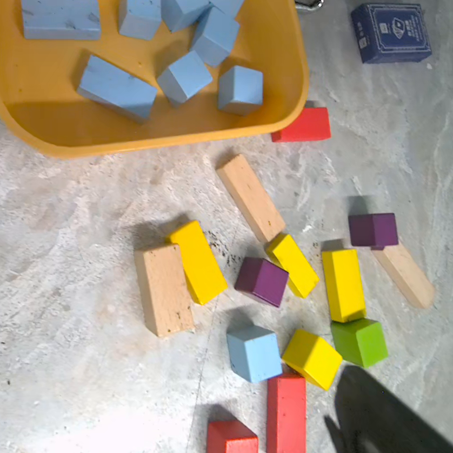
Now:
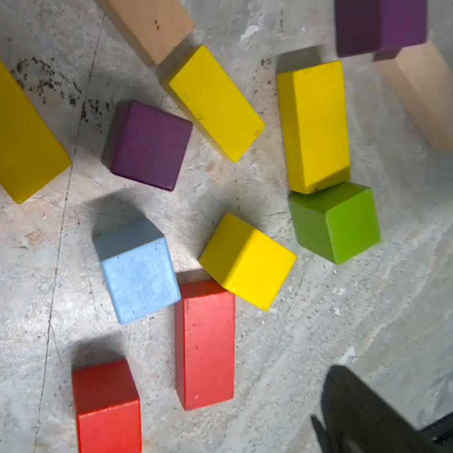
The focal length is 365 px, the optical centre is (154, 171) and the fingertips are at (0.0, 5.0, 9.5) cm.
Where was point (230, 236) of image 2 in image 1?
[303, 340]
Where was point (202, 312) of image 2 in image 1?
[288, 390]
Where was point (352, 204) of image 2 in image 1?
[370, 329]
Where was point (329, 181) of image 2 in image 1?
[354, 316]
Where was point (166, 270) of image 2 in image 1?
[275, 352]
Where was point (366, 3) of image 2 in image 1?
[365, 221]
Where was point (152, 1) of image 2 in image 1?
[268, 212]
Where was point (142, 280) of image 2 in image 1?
[264, 356]
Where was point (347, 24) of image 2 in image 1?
[355, 229]
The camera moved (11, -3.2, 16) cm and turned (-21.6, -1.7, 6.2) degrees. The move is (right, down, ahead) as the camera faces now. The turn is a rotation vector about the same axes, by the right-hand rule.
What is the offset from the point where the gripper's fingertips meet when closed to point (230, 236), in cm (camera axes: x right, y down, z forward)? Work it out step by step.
In image 1: (303, 340)
Lens distortion: small
Corrected for the turn = (303, 340) rotated by (21.6, 1.7, -6.2) degrees = (312, 177)
Parallax in x = 312 - 230 = 82 px
Pixels from centre = 312 - 154 = 158 px
Depth = (focal length · move right - pixels from centre · move ahead) / parallax = (365 · 11 - 158 · 16) / 82 = (4015 - 2528) / 82 = 1487 / 82 = 18.1 cm
Right of the camera ≈ 3.8 cm
Down from the camera ≈ 3.0 cm
From the fingertips = (right, down, depth) - fingertips = (3.8, 3.0, 18.1) - (0.0, 5.0, 9.5) = (3.8, -2.0, 8.6) cm
Would the fingertips close on that exact spot? no
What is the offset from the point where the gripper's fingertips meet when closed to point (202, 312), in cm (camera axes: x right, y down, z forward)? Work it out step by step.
In image 1: (288, 390)
Lens distortion: small
Corrected for the turn = (288, 390) rotated by (21.6, 1.7, -6.2) degrees = (296, 219)
Parallax in x = 296 - 202 = 94 px
Pixels from centre = 296 - 154 = 142 px
Depth = (focal length · move right - pixels from centre · move ahead) / parallax = (365 · 11 - 142 · 16) / 94 = (4015 - 2272) / 94 = 1743 / 94 = 18.5 cm
Right of the camera ≈ 2.5 cm
Down from the camera ≈ 6.7 cm
From the fingertips = (right, down, depth) - fingertips = (2.5, 6.7, 18.5) - (0.0, 5.0, 9.5) = (2.5, 1.7, 9.0) cm
Would the fingertips close on that exact spot? no
